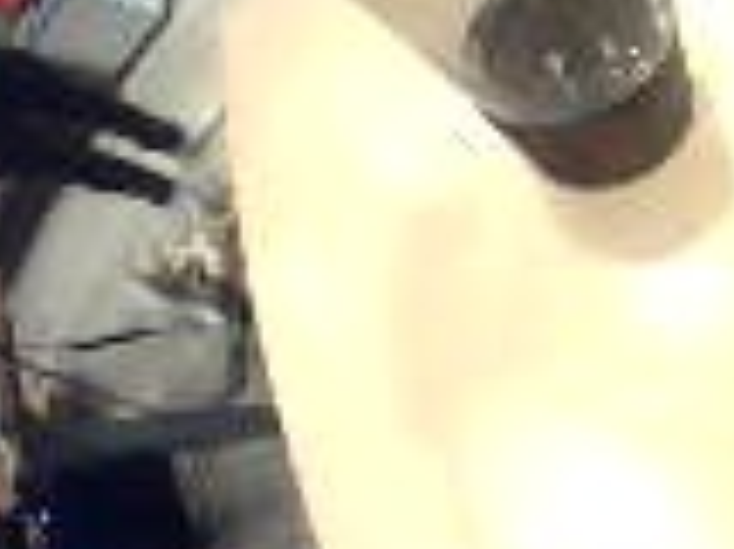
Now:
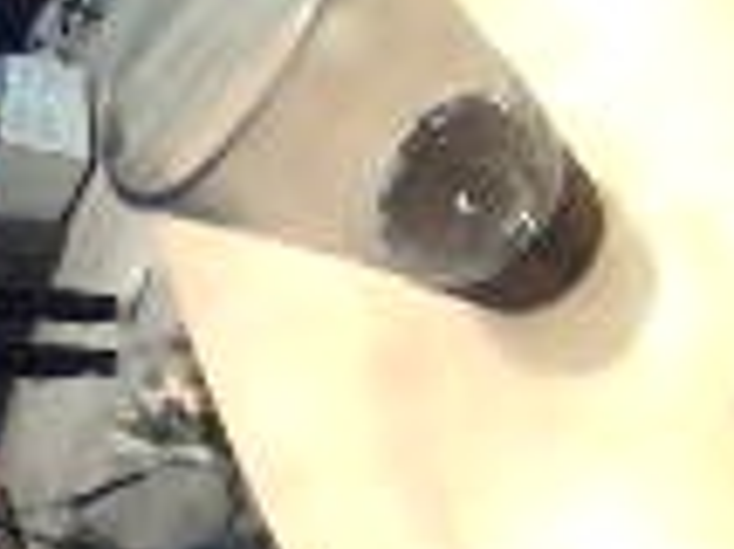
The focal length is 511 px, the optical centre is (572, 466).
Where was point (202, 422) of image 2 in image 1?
[220, 286]
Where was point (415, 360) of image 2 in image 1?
[463, 227]
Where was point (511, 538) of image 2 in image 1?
[522, 429]
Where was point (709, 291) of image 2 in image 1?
out of view
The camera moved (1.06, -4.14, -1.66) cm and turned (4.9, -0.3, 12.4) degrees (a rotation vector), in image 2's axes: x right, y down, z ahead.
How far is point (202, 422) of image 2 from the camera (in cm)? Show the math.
Same point in image 1: (220, 286)
Lens distortion: too large to triangulate
Depth by eye ≈ 111.5 cm
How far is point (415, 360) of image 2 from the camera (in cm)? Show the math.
Same point in image 1: (463, 227)
Lens distortion: too large to triangulate
Depth by eye ≈ 37.8 cm
